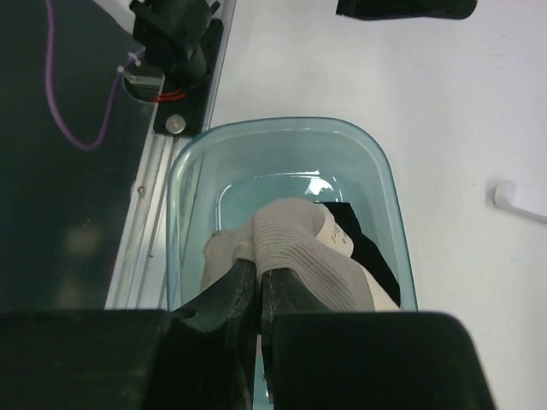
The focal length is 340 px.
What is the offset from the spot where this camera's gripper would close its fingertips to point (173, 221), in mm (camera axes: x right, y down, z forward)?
(-105, -4, 215)

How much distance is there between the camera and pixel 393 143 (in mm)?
460

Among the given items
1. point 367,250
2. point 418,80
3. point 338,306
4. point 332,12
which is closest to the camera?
point 338,306

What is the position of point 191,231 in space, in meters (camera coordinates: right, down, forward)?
(-0.111, 0.033, 0.451)

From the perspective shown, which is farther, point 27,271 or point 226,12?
point 226,12

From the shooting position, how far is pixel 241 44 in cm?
51.5

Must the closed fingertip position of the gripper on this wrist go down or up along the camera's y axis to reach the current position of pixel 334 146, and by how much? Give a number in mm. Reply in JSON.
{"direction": "up", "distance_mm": 91}

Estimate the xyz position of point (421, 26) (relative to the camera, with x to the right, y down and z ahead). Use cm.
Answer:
(21.9, -27.0, 49.8)

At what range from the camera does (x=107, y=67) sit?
0.525m

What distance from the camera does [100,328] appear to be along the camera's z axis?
0.033 metres

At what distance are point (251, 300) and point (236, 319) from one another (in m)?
0.017

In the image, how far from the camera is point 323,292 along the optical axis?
5.00 inches

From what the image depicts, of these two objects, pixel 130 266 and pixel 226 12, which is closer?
pixel 130 266

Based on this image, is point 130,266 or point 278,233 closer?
point 278,233

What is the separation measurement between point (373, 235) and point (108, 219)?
1.160 feet

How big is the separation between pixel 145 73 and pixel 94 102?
9.1 centimetres

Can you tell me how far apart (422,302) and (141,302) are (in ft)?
1.161

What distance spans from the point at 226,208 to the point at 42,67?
1.180 feet

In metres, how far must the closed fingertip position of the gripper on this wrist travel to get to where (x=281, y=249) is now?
0.023

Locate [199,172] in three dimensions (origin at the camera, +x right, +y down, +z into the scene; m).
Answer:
(-0.092, -0.043, 0.409)

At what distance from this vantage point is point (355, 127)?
0.385 metres

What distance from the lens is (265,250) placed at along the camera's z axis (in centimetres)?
12.6

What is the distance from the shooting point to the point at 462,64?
0.479 m

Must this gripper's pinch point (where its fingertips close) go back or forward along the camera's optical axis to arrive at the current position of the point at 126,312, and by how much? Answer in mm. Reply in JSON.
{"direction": "back", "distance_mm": 114}

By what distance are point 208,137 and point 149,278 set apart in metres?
0.203

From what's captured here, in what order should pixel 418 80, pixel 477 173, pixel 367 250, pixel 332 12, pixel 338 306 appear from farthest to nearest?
1. pixel 332 12
2. pixel 418 80
3. pixel 477 173
4. pixel 367 250
5. pixel 338 306

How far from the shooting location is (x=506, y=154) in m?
0.445
